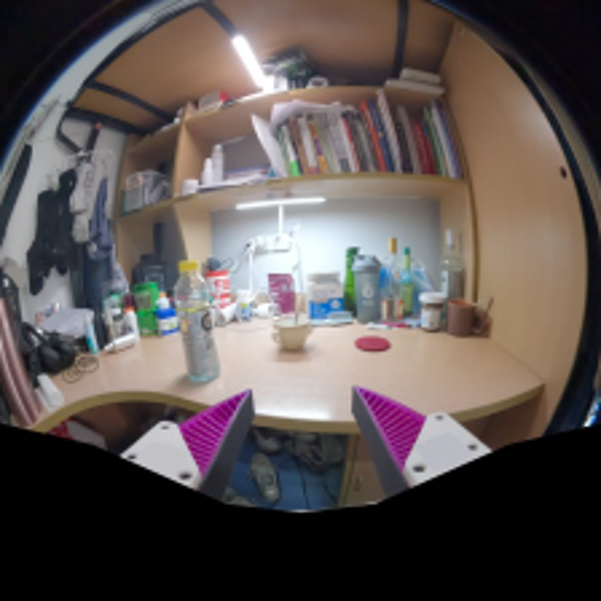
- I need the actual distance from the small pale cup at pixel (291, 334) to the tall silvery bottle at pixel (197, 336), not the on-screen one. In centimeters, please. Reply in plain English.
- Around 22.7 cm, point to point.
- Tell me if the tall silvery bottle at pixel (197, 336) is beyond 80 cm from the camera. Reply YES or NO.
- NO
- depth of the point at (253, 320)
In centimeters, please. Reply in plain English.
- Depth: 85.0 cm.
